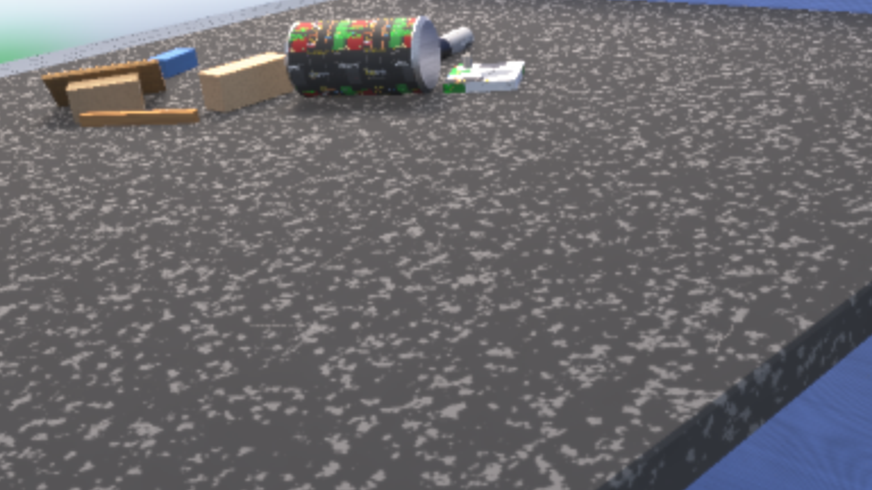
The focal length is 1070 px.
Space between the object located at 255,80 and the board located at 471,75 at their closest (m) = 0.15
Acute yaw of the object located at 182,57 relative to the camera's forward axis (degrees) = 28
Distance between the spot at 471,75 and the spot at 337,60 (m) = 0.12
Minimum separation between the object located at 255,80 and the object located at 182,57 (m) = 0.15
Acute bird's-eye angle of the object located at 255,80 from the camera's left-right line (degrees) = 47
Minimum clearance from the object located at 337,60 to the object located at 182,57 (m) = 0.20
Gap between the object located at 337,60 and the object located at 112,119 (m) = 0.08
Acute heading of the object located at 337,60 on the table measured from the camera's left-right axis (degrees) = 18
